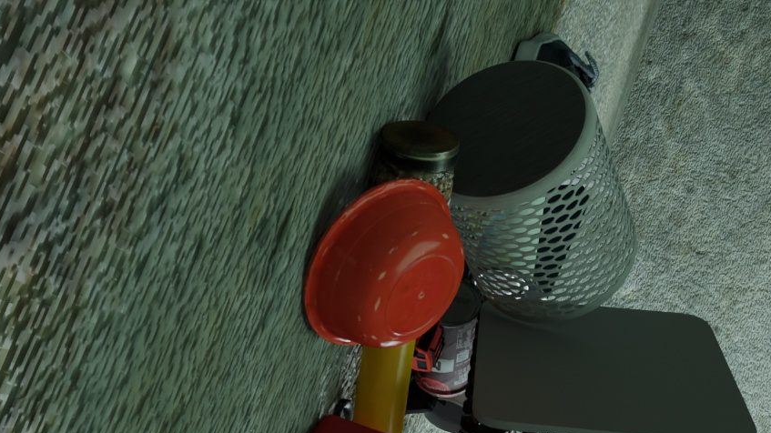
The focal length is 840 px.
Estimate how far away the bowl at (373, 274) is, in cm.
56.6
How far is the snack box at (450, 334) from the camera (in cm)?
87.9
